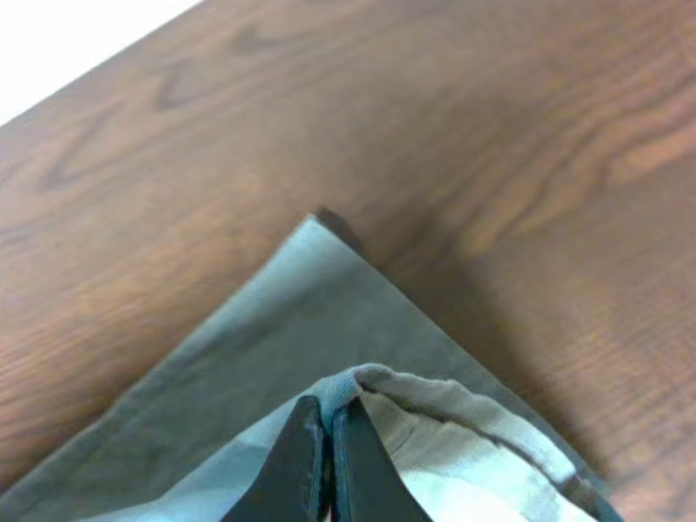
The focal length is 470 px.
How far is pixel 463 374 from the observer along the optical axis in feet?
0.991

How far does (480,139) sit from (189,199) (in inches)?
9.30

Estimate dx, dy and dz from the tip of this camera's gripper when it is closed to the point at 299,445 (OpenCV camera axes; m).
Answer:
(-0.003, -0.007, -0.025)

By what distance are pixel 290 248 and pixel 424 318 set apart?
0.112 meters

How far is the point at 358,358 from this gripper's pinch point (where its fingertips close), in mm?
228

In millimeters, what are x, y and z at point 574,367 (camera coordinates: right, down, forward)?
(137, 64, 288)

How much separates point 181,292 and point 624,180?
0.325 m

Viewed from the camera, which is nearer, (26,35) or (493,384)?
(493,384)

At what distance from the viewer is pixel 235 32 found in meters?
0.423

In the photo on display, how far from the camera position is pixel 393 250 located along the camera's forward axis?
334 millimetres

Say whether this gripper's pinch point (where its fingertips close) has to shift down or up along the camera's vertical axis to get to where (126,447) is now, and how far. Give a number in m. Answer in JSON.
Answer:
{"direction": "down", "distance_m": 0.106}

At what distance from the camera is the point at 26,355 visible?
1.288 feet

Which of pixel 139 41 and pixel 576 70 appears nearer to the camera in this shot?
pixel 576 70

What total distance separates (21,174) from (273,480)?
1.678ft

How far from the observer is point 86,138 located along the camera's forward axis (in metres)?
0.438

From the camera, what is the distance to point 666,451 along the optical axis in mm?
266

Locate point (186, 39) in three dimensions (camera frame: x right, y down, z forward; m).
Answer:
(-0.153, -0.209, 0.436)

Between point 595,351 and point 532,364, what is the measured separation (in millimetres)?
36

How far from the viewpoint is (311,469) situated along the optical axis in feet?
0.213

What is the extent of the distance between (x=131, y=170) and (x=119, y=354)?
0.534ft

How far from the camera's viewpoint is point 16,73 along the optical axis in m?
0.430

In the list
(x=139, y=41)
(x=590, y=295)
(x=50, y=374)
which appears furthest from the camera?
(x=139, y=41)

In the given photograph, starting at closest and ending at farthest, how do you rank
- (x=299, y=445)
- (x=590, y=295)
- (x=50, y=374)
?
(x=299, y=445)
(x=590, y=295)
(x=50, y=374)

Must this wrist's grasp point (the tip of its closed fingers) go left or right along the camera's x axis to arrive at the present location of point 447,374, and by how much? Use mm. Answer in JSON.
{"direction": "right", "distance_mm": 68}

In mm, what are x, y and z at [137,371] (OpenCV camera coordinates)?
(-165, 87, 361)

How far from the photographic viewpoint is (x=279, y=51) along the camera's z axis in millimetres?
405

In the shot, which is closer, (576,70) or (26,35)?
(576,70)
